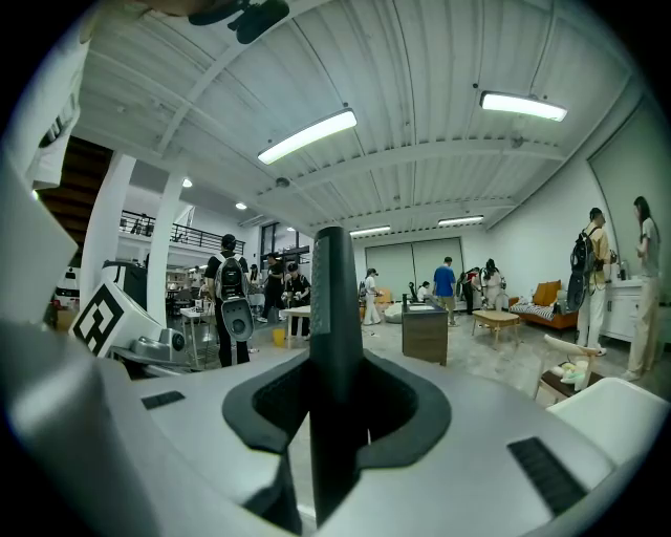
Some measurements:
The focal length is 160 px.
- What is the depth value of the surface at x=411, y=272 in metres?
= 4.89
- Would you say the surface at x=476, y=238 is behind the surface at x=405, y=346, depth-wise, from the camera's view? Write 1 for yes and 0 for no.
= 1
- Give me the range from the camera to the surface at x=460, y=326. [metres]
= 2.96
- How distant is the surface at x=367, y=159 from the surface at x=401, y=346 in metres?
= 3.00
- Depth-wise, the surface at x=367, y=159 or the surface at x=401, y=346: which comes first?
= surface at x=367, y=159
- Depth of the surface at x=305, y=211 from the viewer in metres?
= 3.73
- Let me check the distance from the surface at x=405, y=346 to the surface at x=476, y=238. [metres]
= 4.68
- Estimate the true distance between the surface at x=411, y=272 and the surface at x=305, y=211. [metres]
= 3.73
